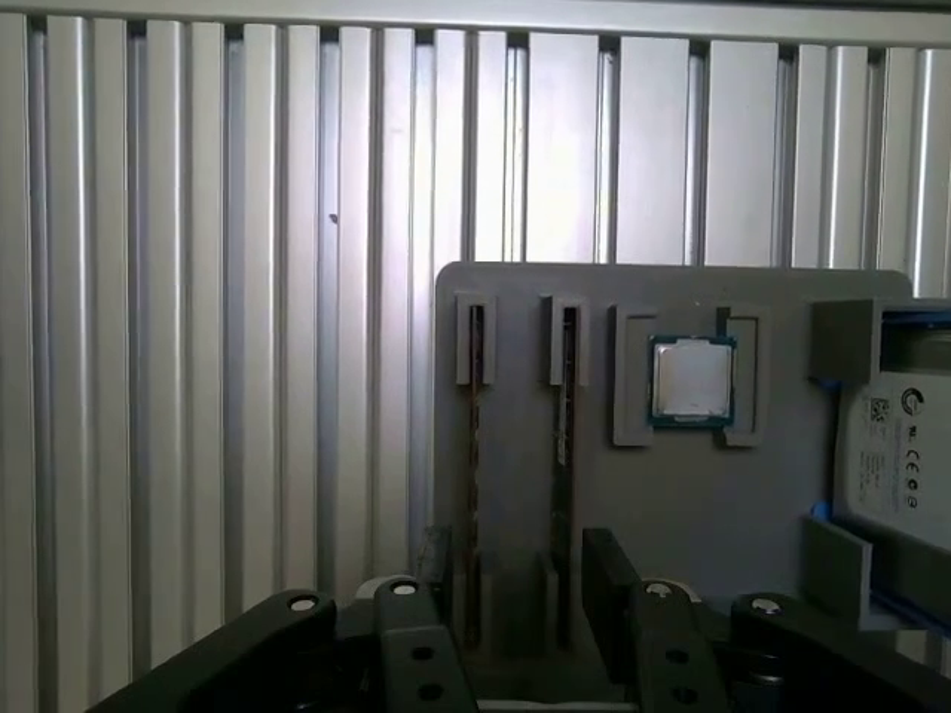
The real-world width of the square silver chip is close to 3.3 centimeters.
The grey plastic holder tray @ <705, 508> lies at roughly 25.1 centimeters from the camera.
